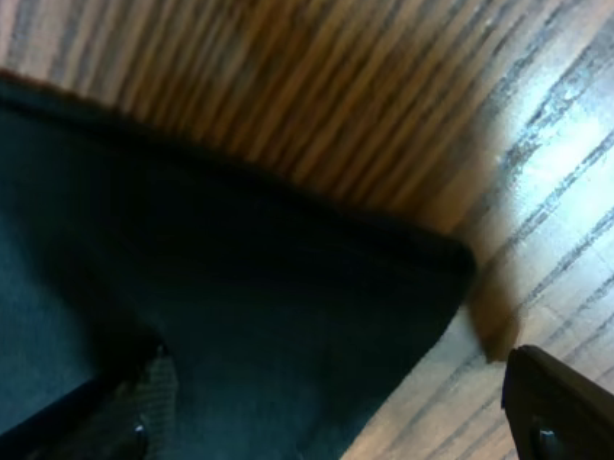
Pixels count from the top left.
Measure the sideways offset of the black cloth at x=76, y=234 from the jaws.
For the black cloth at x=76, y=234: 0.044 metres to the left.
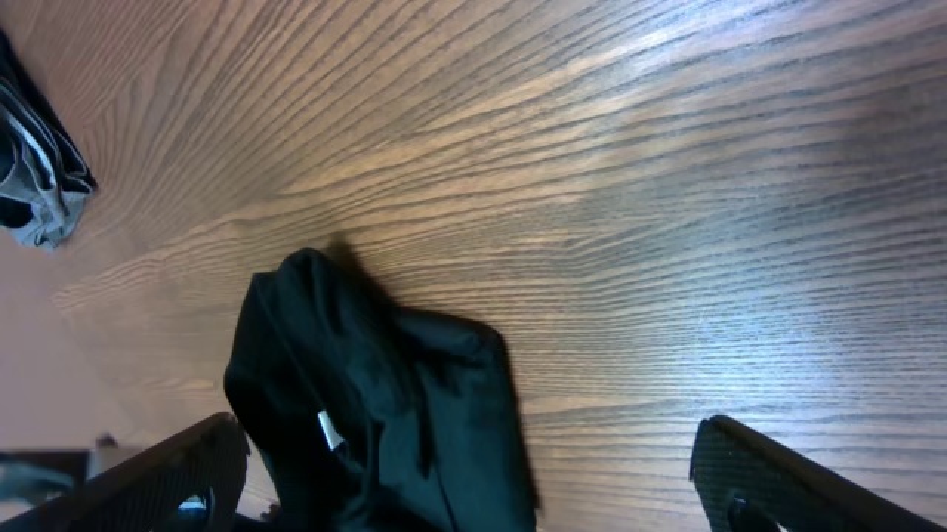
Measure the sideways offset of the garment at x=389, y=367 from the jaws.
For the garment at x=389, y=367: 0.047 metres to the left.
